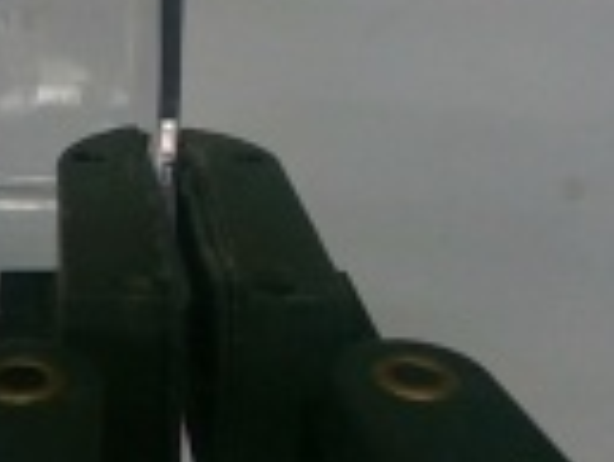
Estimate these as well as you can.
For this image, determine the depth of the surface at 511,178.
7.7 in
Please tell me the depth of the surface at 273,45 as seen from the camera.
7.8 in
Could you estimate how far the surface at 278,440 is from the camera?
3.2 in
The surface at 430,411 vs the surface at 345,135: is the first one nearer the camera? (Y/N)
Y
